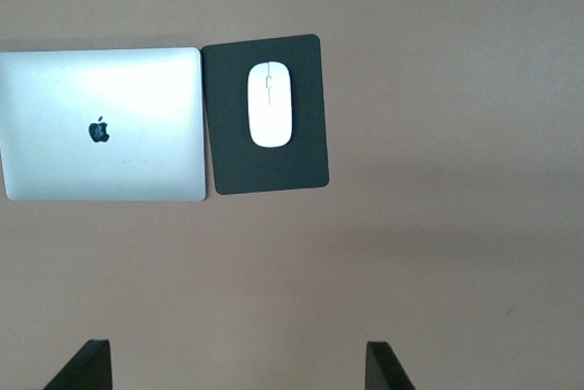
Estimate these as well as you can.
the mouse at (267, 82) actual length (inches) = 4.5
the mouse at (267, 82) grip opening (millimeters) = 58
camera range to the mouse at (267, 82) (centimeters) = 58.5
